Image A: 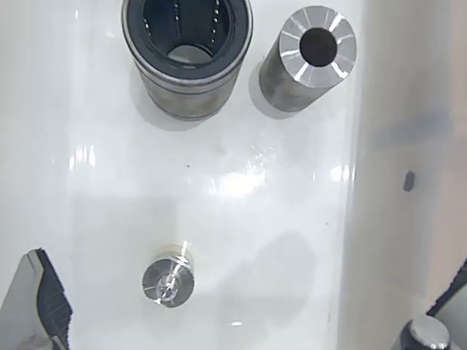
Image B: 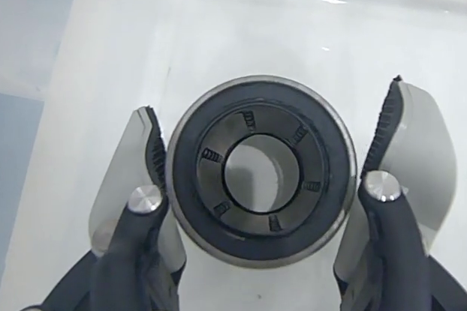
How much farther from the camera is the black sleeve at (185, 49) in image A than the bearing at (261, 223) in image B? 9.8 cm.
